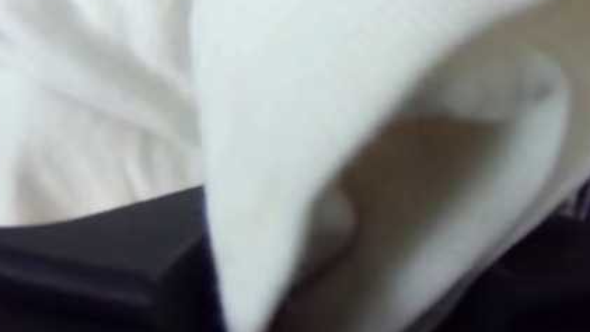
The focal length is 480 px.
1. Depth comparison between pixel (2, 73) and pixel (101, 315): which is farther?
That's pixel (2, 73).
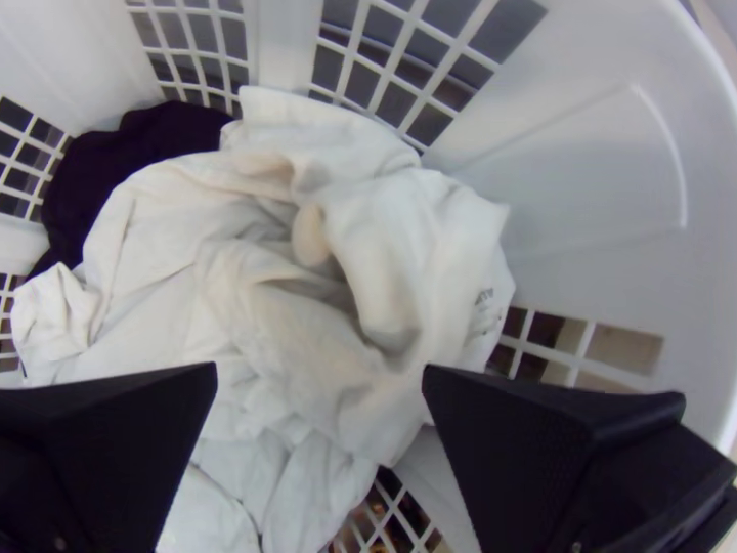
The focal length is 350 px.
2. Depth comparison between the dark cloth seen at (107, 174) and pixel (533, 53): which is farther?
That's the dark cloth seen at (107, 174).
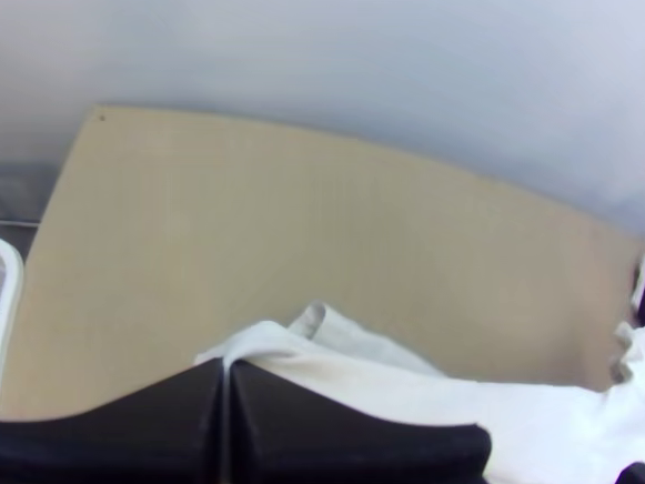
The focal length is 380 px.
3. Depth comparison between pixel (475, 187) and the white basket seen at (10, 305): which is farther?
That's pixel (475, 187).
